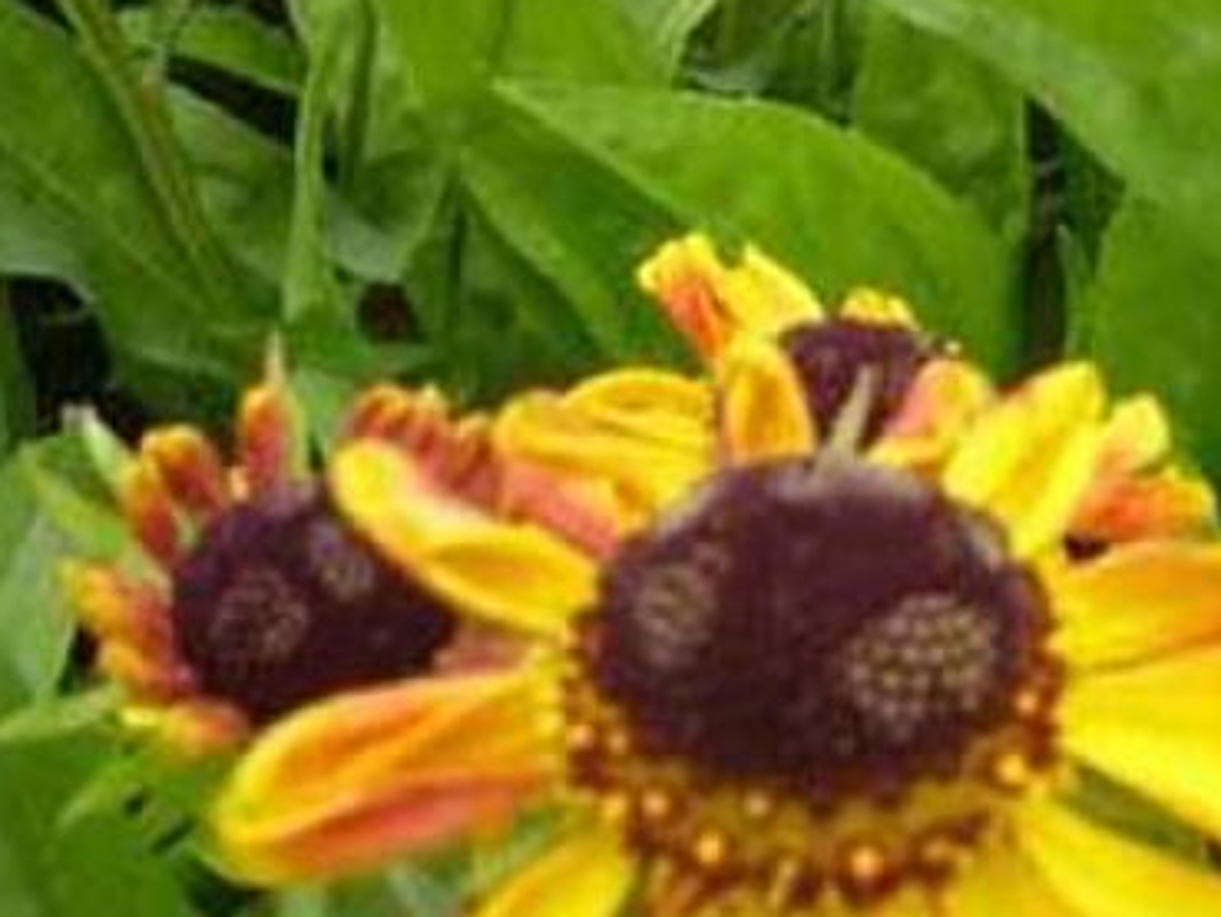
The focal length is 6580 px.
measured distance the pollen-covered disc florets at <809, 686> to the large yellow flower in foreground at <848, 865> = 0.3 inches
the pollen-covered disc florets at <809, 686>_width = 0.8 inches
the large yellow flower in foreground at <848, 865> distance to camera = 11.9 inches
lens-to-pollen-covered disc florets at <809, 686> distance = 11.9 inches
